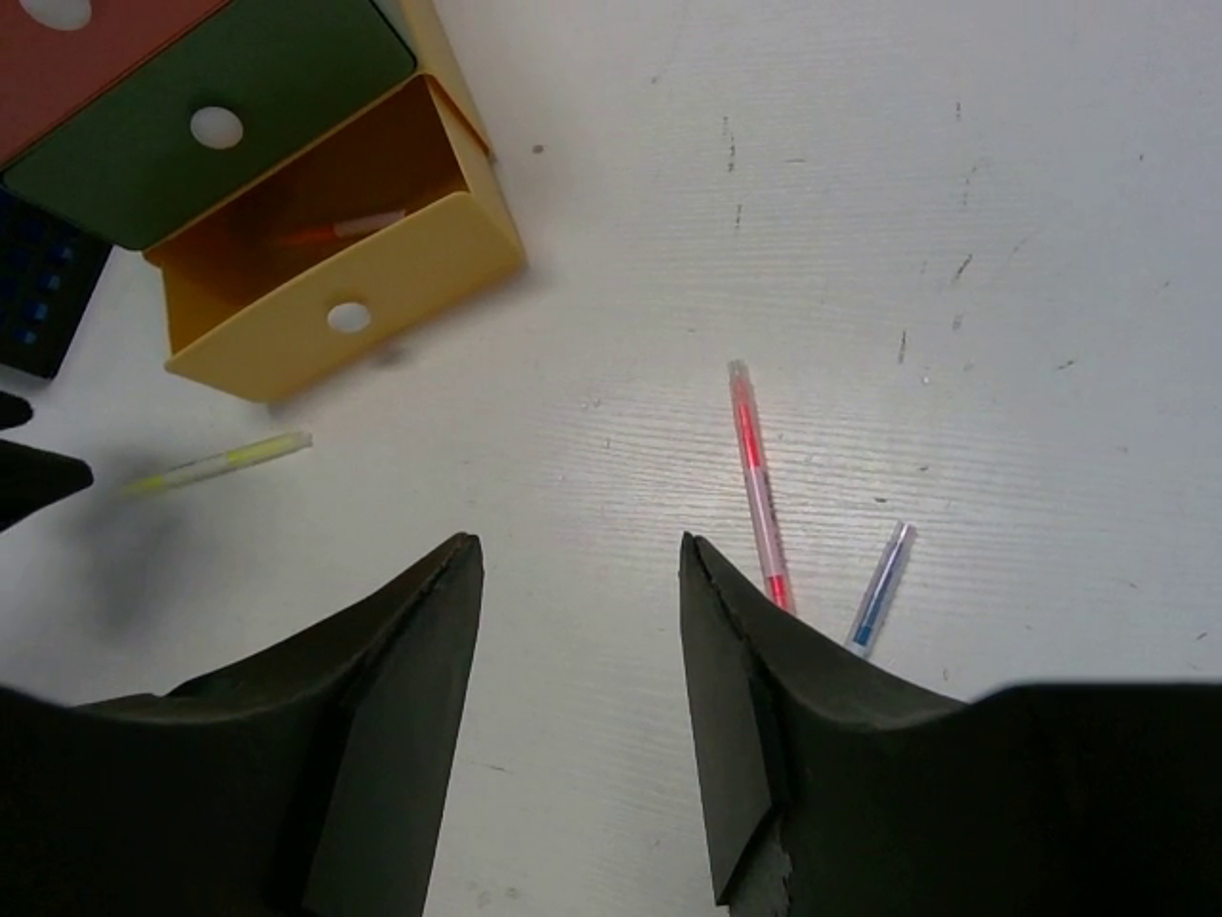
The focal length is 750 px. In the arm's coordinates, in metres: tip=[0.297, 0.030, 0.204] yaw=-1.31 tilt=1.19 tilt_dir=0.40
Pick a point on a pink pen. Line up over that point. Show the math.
Pink pen: at (766, 526)
Going straight down, the gripper lands at: (743, 624)
Error right in the image ≈ 0.013 m
Error up in the image ≈ 0.041 m
Image right, in the arm's axes = (cos(yaw), sin(yaw)) = (cos(-1.31), sin(-1.31)) = (0.258, -0.966)
Image up, in the arm's axes = (-sin(yaw), cos(yaw)) = (0.966, 0.258)
Move = error right × image right + error up × image up = 0.013 × (0.258, -0.966) + 0.041 × (0.966, 0.258) = (0.043, -0.002) m
Goal = tip + move = (0.297, 0.030) + (0.043, -0.002) = (0.340, 0.028) m
Length of the move = √(0.043² + (-0.002)²) = 0.043 m
Lined up before the move (within 0.02 m)? 0.043 ≥ 0.02, so no
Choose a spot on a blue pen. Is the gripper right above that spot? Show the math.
Blue pen: at (875, 602)
Going straight down, the gripper lands at: (743, 624)
Error right in the image ≈ 0.055 m
Error up in the image ≈ 0.007 m
Image right, in the arm's axes = (cos(yaw), sin(yaw)) = (cos(-1.31), sin(-1.31)) = (0.258, -0.966)
Image up, in the arm's axes = (-sin(yaw), cos(yaw)) = (0.966, 0.258)
Move = error right × image right + error up × image up = 0.055 × (0.258, -0.966) + 0.007 × (0.966, 0.258) = (0.021, -0.051) m
Goal = tip + move = (0.297, 0.030) + (0.021, -0.051) = (0.318, -0.021) m
Length of the move = √(0.021² + (-0.051)²) = 0.055 m
Lined up (within 0.02 m)? 0.055 ≥ 0.02, so no
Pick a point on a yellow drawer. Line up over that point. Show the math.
Yellow drawer: at (270, 314)
Going straight down, the gripper lands at: (743, 624)
Error right in the image ≈ -0.216 m
Error up in the image ≈ 0.150 m
Image right, in the arm's axes = (cos(yaw), sin(yaw)) = (cos(-1.31), sin(-1.31)) = (0.258, -0.966)
Image up, in the arm's axes = (-sin(yaw), cos(yaw)) = (0.966, 0.258)
Move = error right × image right + error up × image up = -0.216 × (0.258, -0.966) + 0.150 × (0.966, 0.258) = (0.089, 0.247) m
Goal = tip + move = (0.297, 0.030) + (0.089, 0.247) = (0.386, 0.277) m
Length of the move = √(0.089² + 0.247²) = 0.263 m
Lined up before the move (within 0.02 m)? 0.263 ≥ 0.02, so no
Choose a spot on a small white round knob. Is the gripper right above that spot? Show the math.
Small white round knob: at (218, 128)
Going straight down, the gripper lands at: (743, 624)
Error right in the image ≈ -0.211 m
Error up in the image ≈ 0.219 m
Image right, in the arm's axes = (cos(yaw), sin(yaw)) = (cos(-1.31), sin(-1.31)) = (0.258, -0.966)
Image up, in the arm's axes = (-sin(yaw), cos(yaw)) = (0.966, 0.258)
Move = error right × image right + error up × image up = -0.211 × (0.258, -0.966) + 0.219 × (0.966, 0.258) = (0.157, 0.260) m
Goal = tip + move = (0.297, 0.030) + (0.157, 0.260) = (0.454, 0.290) m
Length of the move = √(0.157² + 0.260²) = 0.304 m
Lined up (within 0.02 m)? 0.304 ≥ 0.02, so no
